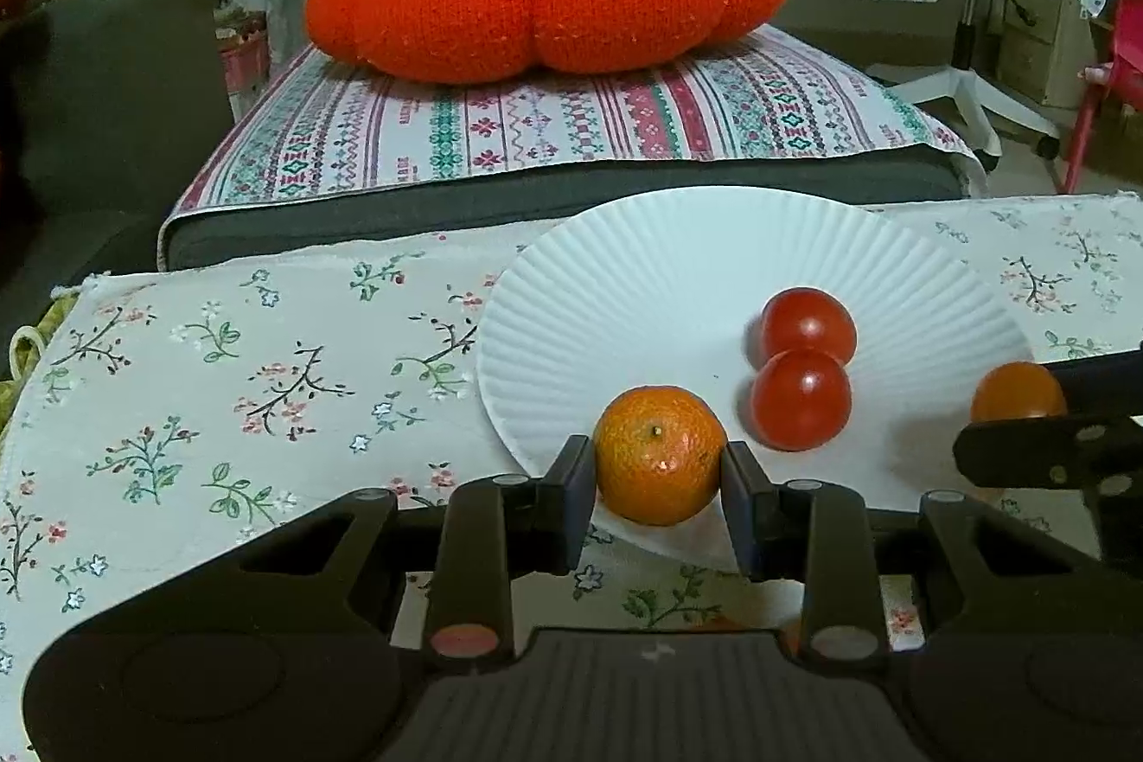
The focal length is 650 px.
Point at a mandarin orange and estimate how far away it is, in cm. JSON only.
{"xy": [660, 455], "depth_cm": 14.6}
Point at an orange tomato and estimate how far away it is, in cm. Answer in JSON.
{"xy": [1017, 392], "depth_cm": 15.8}
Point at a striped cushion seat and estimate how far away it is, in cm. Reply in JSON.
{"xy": [545, 119], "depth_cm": 37.3}
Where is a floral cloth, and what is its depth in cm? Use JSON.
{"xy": [201, 371], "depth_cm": 24.2}
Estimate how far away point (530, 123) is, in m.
0.37
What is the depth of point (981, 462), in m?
0.15
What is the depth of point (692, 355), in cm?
27.2
